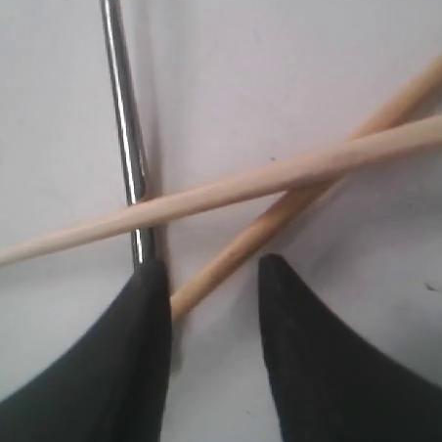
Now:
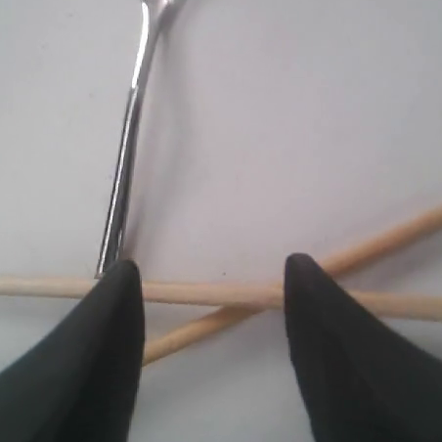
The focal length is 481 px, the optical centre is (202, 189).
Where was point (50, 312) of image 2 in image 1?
[96, 259]
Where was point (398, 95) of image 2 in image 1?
out of view
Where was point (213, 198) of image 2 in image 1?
[236, 66]
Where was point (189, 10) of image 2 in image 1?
out of view
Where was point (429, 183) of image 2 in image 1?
out of view
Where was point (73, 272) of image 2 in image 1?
[106, 207]
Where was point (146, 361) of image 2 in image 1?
[211, 283]
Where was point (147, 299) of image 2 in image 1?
[192, 212]
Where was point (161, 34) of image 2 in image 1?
out of view
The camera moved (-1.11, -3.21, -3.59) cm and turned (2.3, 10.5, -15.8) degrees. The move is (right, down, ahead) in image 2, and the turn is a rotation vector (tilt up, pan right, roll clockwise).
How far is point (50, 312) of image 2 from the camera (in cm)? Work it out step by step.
Same point in image 1: (96, 259)
Lens distortion: small
With the camera's turn undone = (96, 259) rotated by (-2.3, -10.5, 15.8) degrees = (-21, 237)
Disparity in y = 237 - 312 = -75 px
Pixels from centre = 237 - 189 = 48 px
Depth = (focal length * move down - pixels from centre * move ahead) / disparity = (481 * (-3.21) - 48 * (-3.59)) / (-75) = (-1544.01 - (-172.32)) / (-75) = -1371.69 / (-75) = 18.3 cm
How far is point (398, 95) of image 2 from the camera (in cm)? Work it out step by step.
Same point in image 1: out of view, so can't triangulate
Depth: about 16.4 cm
